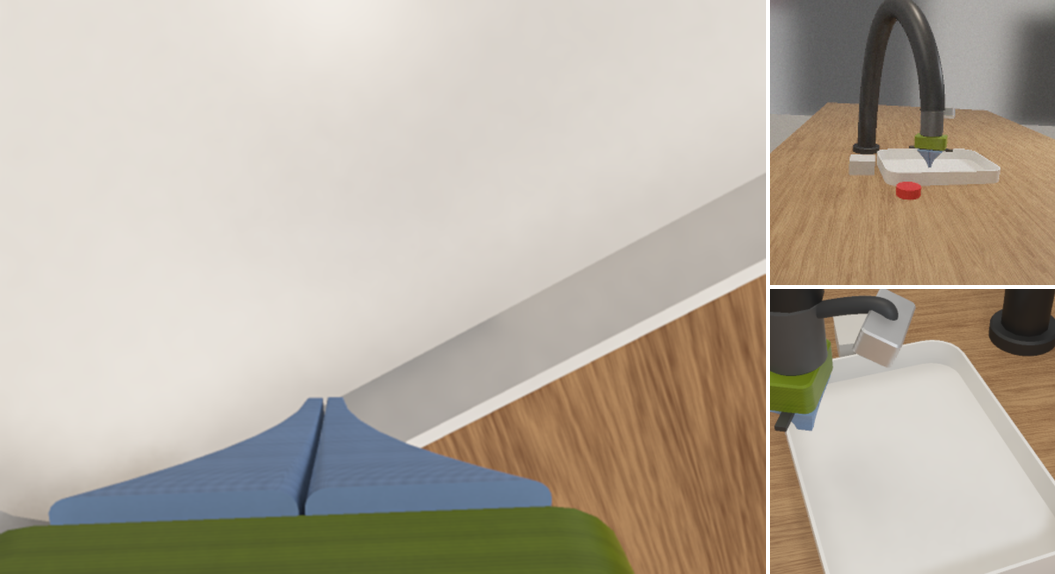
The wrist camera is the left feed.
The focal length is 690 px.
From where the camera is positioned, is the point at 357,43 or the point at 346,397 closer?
the point at 357,43

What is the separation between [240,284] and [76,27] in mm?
64

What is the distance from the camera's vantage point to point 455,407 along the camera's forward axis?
148 millimetres

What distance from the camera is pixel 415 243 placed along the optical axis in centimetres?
16.3

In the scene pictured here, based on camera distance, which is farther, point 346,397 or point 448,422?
point 346,397

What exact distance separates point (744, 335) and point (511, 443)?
0.220 feet

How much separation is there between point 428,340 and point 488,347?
0.060ft

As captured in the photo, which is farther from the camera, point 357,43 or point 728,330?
point 728,330

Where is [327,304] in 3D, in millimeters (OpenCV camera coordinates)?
(-13, 4, 168)

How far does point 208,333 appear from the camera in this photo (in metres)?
0.17

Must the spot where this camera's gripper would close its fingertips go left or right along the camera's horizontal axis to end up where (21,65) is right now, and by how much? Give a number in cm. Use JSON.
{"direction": "left", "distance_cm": 6.4}

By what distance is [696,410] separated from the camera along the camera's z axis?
7.48 inches

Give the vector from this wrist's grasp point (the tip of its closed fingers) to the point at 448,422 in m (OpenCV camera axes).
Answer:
(0.025, 0.001, 0.009)

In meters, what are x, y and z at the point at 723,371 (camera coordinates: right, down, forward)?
(0.091, 0.023, 0.186)

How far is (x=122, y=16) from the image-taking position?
14.1 cm

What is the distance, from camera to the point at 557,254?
0.17 metres

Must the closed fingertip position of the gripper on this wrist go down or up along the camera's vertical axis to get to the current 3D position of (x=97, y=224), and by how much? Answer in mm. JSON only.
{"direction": "up", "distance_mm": 42}

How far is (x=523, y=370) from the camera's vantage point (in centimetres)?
14.6

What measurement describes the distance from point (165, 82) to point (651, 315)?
0.11 metres

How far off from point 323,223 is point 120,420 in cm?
7.4

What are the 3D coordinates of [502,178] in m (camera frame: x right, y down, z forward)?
(0.027, -0.025, 0.159)

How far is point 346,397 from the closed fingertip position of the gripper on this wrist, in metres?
0.04

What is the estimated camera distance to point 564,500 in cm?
19.9

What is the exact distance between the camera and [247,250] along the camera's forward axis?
6.37 inches

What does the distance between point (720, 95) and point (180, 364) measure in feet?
0.46
